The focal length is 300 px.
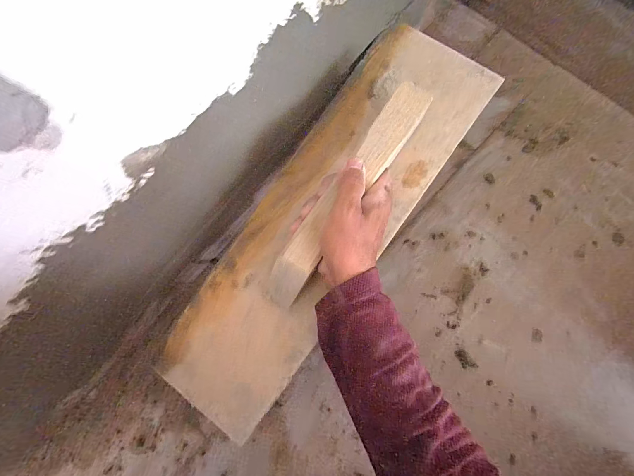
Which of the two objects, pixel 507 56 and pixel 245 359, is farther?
pixel 507 56

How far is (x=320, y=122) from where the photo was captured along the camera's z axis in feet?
1.174

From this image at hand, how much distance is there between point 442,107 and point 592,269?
0.957ft

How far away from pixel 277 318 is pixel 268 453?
227 mm

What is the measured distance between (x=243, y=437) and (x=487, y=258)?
378 mm

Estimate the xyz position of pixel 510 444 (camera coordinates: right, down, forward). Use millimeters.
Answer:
(243, 259, 376)

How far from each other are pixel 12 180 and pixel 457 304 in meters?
0.452

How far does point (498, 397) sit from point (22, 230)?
20.19 inches

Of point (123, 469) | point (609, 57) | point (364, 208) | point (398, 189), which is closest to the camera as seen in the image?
point (364, 208)

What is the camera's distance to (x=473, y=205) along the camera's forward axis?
0.418 meters

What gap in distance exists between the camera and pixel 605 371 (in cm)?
37.5

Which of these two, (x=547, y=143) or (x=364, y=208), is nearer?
(x=364, y=208)

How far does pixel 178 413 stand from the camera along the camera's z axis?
0.437 m

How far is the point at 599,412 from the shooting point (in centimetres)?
37.0

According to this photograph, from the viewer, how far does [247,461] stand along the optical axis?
0.419 metres

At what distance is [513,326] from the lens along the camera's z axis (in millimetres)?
400

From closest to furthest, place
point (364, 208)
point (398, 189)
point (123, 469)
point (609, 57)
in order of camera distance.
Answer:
point (364, 208), point (398, 189), point (609, 57), point (123, 469)

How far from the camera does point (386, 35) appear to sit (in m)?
0.351

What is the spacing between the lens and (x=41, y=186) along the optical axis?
0.178 m

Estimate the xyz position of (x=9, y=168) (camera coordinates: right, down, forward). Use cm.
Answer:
(-16.1, -3.6, 15.8)

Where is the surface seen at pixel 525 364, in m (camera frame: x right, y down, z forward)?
(0.272, 0.164, 0.391)

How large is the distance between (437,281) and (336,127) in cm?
24.6

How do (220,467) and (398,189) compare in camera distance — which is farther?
(220,467)
